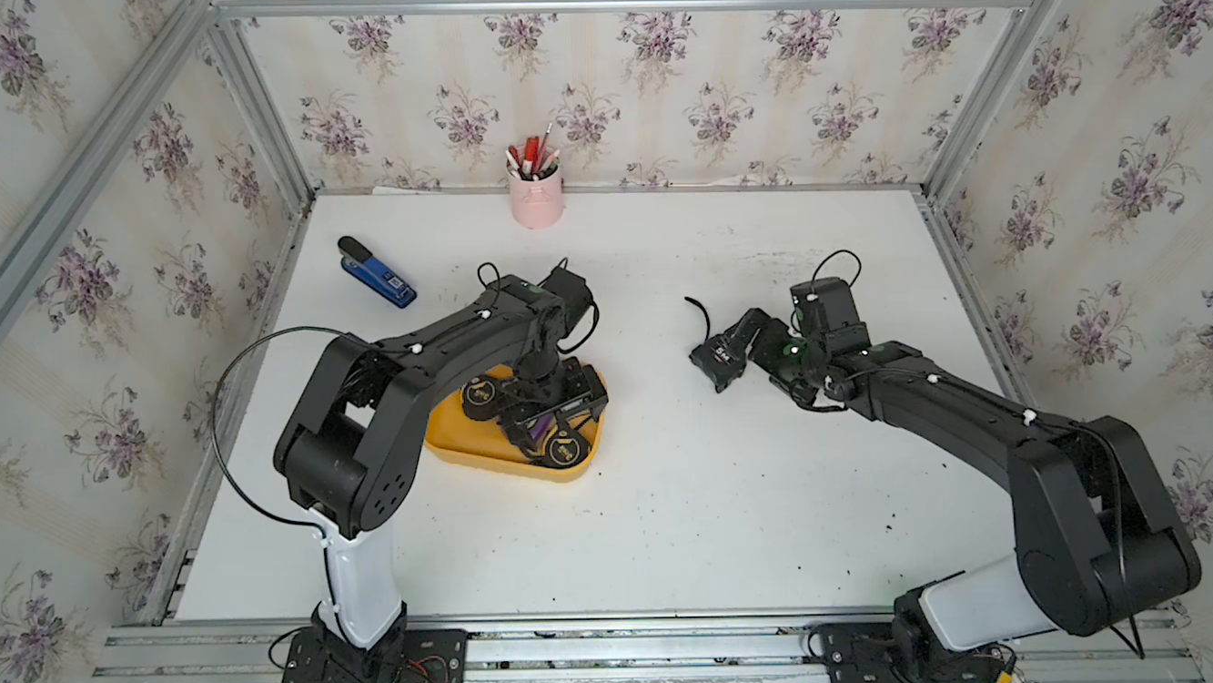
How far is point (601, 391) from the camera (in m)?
0.836
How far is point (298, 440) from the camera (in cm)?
50.8
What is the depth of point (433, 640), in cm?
76.1
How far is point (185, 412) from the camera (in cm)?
93.0
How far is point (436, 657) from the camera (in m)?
0.746
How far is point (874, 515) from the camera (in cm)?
86.0
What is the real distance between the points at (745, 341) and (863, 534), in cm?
28.8
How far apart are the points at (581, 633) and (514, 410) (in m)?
0.269
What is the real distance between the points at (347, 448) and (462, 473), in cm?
41.1
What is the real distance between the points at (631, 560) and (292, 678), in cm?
40.1
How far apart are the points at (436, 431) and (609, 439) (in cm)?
24.0
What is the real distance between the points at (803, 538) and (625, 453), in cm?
25.0
